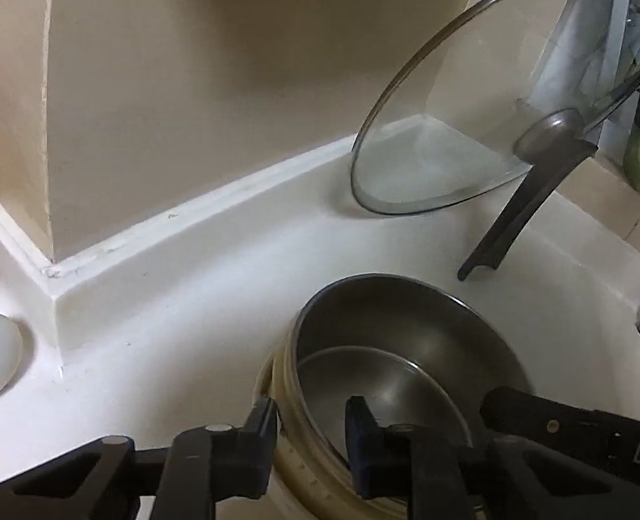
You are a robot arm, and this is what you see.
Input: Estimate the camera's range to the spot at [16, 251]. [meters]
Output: 0.216 m
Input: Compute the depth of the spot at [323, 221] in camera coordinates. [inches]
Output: 16.4 in
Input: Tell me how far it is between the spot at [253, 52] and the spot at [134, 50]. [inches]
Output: 3.2 in
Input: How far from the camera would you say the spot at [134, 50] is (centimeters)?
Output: 18.2 cm
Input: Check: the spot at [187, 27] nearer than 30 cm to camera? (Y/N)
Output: Y
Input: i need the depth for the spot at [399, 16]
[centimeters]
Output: 36.0 cm
